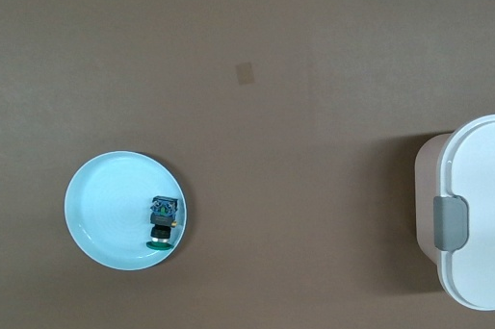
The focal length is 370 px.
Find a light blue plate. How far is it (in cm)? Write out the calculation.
Position in the image: (112, 191)
Edges: (65, 210), (186, 210)
Apparent size = 186 − 65 = 121 px
Physical size ≈ 18.5 cm
Distance = focal length × physical size ÷ apparent size = 370 × 18.5 ÷ 121 = 56.6 cm
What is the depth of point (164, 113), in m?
0.557
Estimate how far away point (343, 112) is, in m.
0.558
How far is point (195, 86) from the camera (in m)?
0.551
